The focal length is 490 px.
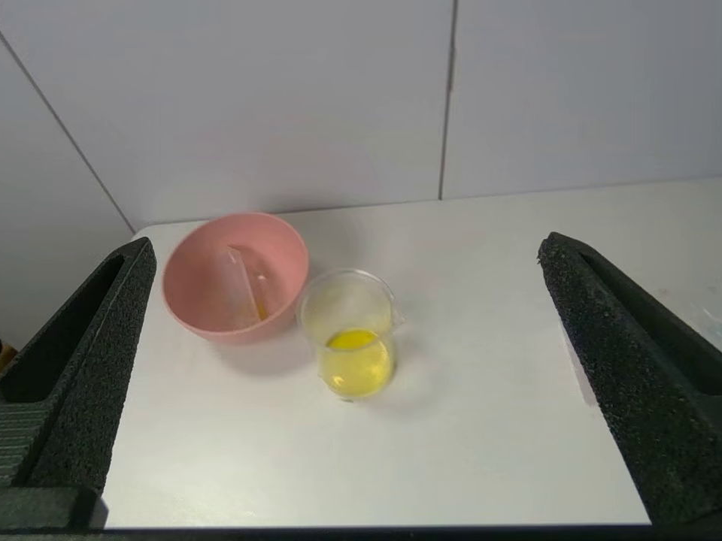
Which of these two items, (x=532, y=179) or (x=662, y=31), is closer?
(x=662, y=31)

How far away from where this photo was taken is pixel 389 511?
0.412m

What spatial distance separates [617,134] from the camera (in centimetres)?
53.1

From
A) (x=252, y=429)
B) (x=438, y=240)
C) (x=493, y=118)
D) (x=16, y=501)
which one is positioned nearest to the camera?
(x=16, y=501)

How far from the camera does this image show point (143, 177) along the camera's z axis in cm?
54.8

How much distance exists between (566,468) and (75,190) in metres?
0.600

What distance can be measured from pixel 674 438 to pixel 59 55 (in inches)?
20.61

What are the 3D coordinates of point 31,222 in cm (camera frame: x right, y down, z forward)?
(-44.1, -6.4, 60.4)

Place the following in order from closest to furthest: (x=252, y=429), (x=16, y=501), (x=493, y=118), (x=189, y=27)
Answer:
(x=16, y=501), (x=189, y=27), (x=252, y=429), (x=493, y=118)

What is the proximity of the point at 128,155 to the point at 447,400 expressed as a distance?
0.427m

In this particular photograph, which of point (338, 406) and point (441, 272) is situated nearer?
point (338, 406)

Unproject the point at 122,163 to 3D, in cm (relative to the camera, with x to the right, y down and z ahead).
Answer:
(-27.4, -12.3, 53.0)

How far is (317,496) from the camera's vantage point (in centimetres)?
42.1

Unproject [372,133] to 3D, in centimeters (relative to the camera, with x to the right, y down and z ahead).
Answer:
(1.1, -14.5, 51.4)

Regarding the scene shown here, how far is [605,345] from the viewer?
9.7 cm

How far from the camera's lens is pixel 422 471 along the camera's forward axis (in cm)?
42.9

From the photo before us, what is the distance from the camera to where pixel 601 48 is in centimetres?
45.1

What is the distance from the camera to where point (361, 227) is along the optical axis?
587 millimetres

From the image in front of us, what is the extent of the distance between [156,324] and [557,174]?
0.488 meters

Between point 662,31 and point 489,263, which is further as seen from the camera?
point 489,263

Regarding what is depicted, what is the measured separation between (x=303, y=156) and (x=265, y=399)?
0.263 metres

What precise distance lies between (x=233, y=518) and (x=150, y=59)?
422 mm

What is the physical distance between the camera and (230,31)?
415 mm
